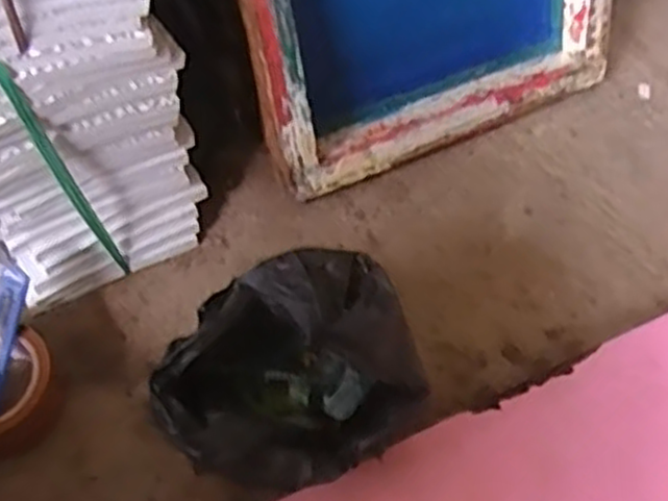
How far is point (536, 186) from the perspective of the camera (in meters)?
0.77

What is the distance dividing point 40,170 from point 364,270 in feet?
0.82

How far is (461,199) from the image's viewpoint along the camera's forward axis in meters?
0.76

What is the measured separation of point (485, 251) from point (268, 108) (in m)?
0.24

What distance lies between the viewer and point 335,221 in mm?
745

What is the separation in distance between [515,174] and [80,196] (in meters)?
0.40

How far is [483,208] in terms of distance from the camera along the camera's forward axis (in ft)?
2.48

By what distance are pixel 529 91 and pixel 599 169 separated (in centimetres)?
10.5

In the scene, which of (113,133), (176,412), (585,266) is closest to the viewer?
(176,412)

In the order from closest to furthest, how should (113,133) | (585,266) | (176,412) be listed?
(176,412) → (113,133) → (585,266)

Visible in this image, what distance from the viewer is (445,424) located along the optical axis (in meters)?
0.62

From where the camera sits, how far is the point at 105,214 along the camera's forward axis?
2.181ft

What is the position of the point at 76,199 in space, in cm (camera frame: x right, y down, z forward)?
(-19.9, -4.0, 62.9)

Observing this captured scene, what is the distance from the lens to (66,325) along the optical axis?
67.9 cm

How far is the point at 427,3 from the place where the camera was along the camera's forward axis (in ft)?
2.46

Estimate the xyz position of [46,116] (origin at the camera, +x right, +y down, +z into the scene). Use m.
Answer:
(-0.195, -0.091, 0.553)

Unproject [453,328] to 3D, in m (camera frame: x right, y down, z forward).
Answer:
(0.105, 0.068, 0.687)

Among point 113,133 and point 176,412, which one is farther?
point 113,133

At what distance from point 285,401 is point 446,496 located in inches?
5.50

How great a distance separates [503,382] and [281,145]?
10.96 inches

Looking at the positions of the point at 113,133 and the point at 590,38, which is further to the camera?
the point at 590,38

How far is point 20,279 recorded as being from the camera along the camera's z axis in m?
0.61

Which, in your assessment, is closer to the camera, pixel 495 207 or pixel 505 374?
pixel 505 374
